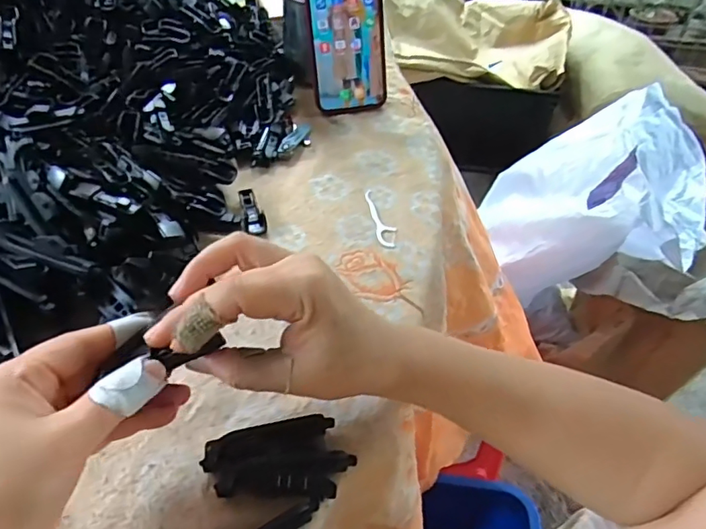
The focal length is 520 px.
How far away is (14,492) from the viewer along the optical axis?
19.7cm

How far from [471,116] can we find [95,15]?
1298 millimetres

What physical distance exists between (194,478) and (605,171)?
0.69m

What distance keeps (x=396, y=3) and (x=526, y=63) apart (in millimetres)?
481

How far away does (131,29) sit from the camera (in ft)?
1.75

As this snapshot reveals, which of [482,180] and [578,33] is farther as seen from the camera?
[578,33]

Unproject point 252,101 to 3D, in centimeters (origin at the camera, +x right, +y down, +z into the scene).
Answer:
(-9.7, -15.9, 50.5)

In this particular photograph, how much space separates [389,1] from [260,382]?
180.1cm

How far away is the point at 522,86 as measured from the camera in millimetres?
1659

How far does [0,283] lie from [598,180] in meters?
0.73

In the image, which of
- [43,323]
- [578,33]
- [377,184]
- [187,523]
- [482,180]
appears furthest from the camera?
[578,33]

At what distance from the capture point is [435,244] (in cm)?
42.9

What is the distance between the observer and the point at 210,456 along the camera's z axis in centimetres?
28.6

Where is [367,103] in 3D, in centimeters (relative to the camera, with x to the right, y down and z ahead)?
(1.5, -17.0, 54.7)

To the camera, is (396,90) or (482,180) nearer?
(396,90)

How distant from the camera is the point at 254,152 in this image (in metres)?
0.48

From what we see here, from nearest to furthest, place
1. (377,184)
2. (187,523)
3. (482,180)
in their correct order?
(187,523)
(377,184)
(482,180)

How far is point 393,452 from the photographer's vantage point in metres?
0.34

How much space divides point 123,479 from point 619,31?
2.01 m

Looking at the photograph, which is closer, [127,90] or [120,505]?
[120,505]

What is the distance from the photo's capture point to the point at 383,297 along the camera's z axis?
0.38m

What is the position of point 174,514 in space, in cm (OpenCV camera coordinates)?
(-9.5, 13.3, 27.8)

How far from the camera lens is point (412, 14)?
1760 millimetres
